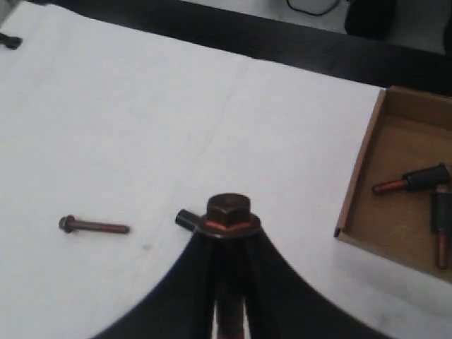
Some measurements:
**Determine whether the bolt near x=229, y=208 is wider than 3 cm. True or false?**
False.

